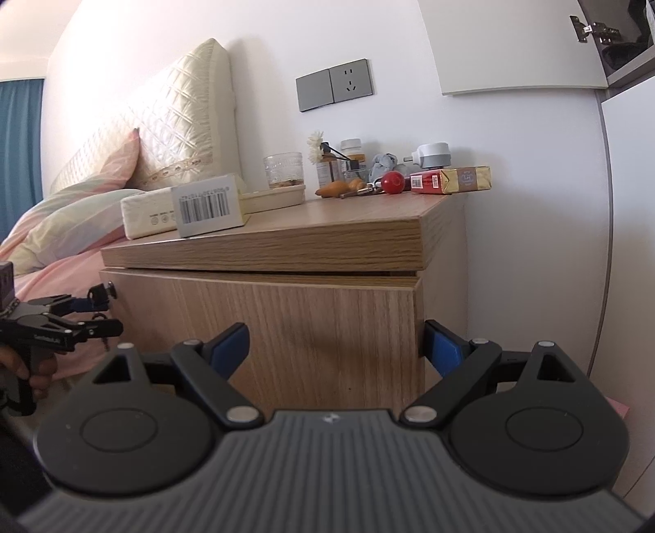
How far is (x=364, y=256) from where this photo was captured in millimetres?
137

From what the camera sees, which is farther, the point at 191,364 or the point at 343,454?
the point at 191,364

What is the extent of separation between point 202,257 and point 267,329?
0.262ft

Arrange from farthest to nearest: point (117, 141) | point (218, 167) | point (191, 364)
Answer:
point (117, 141) > point (218, 167) > point (191, 364)

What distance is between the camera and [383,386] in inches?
4.80

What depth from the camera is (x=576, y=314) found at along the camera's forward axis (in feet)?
1.539

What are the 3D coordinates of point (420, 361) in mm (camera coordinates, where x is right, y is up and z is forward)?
(35, -44, 115)

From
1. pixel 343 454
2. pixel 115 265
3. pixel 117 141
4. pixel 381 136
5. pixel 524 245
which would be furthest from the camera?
pixel 117 141

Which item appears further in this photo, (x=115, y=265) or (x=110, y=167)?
(x=110, y=167)

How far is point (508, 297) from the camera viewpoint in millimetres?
532

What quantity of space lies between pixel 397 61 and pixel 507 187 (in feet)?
1.060

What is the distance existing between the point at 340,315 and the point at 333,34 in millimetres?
654

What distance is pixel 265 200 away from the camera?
0.424m

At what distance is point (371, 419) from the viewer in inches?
2.17

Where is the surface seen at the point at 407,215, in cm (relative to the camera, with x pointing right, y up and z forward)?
(3.3, 1.7, 13.1)

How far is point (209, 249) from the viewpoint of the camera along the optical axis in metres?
0.189

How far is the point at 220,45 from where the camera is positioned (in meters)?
0.618

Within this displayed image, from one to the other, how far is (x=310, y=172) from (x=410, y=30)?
1.251 feet

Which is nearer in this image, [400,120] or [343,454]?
[343,454]

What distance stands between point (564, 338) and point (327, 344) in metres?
0.624

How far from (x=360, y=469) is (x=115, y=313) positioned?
369 millimetres

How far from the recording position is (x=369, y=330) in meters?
0.122

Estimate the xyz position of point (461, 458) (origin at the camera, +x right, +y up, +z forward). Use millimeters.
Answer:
(23, -36, 41)
